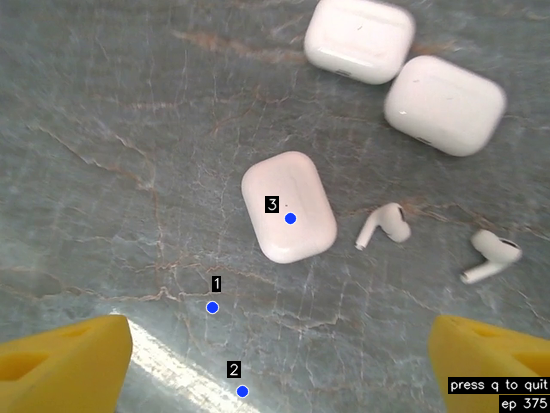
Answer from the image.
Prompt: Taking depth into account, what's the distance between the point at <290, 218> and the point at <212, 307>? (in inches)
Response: 2.9 inches

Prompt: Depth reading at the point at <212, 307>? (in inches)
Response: 7.9 inches

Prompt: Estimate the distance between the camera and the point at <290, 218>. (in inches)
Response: 7.2 inches

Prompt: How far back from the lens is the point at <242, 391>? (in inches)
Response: 7.7 inches

